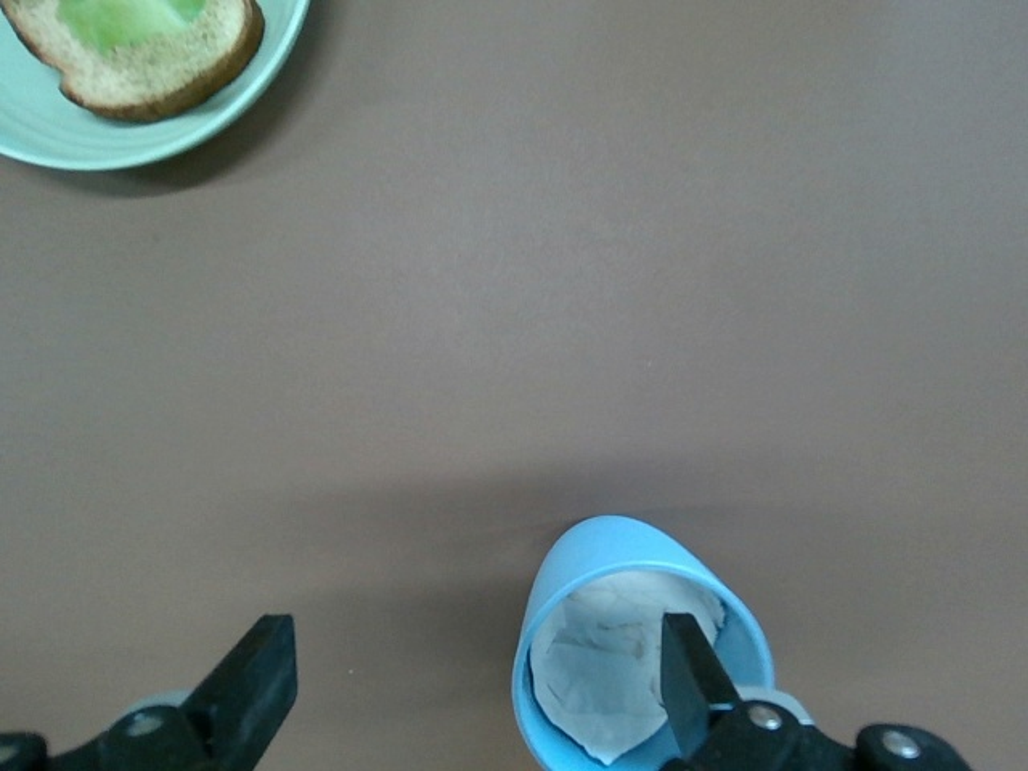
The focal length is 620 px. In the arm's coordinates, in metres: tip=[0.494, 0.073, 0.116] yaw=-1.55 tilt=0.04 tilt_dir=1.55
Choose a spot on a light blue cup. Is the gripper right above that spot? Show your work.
Light blue cup: pixel (617, 545)
Spot straight below the gripper: (508, 504)
Error right in the picture ~ 0.043 m
Error up in the picture ~ 0.002 m
Picture right, in the arm's axes = (cos(yaw), sin(yaw)) = (cos(-1.55), sin(-1.55)) = (0.021, -1.000)
Picture up, in the arm's axes = (-sin(yaw), cos(yaw)) = (1.000, 0.021)
Move = error right * picture right + error up * picture up = 0.043 * (0.021, -1.000) + 0.002 * (1.000, 0.021) = (0.003, -0.043) m
Goal = tip + move = (0.494, 0.073) + (0.003, -0.043) = (0.497, 0.030) m
Distance to move = sqrt(0.003**2 + (-0.043)**2) = 0.043 m
Lined up (within 0.02 m)? 0.043 >= 0.02, so no
